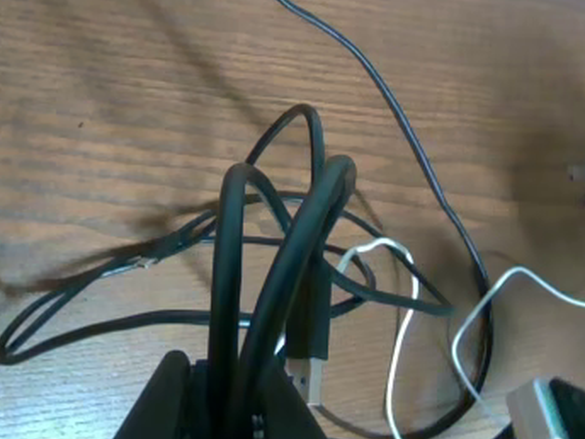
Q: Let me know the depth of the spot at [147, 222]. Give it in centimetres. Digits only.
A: 32.0
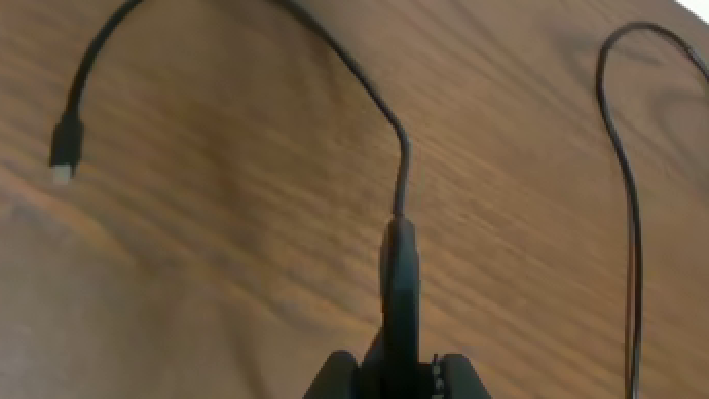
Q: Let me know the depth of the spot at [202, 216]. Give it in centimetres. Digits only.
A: 34.3
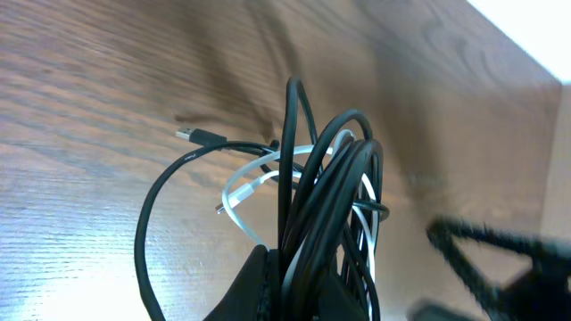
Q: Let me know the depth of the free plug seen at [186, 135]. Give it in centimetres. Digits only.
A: 25.6
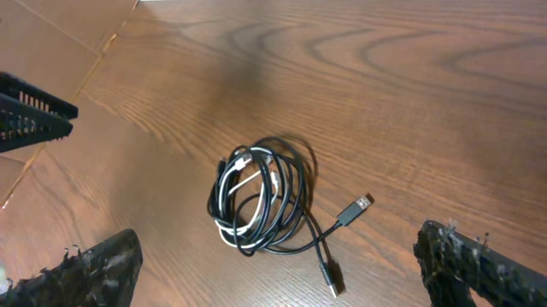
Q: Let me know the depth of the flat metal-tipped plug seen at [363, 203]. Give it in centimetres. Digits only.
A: 30.7
